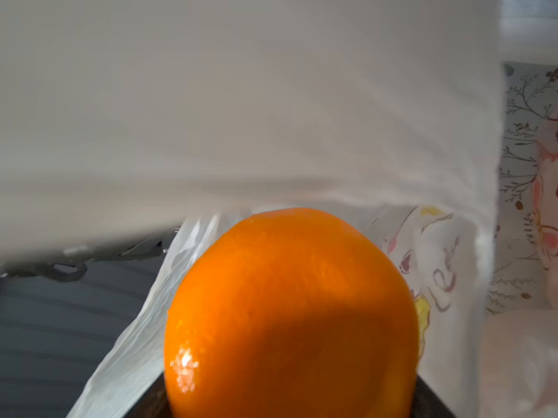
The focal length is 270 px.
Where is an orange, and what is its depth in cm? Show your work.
Pixel: (292, 327)
Edge pixels: (165, 332), (417, 332)
Apparent size = 417 - 165 = 252 px
Physical size ≈ 6.1 cm
Depth = focal length · physical size / apparent size = 270 · 6.1 / 252 = 6.5 cm
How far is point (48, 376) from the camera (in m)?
0.60
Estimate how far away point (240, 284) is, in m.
0.06
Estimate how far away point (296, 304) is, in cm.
6.1
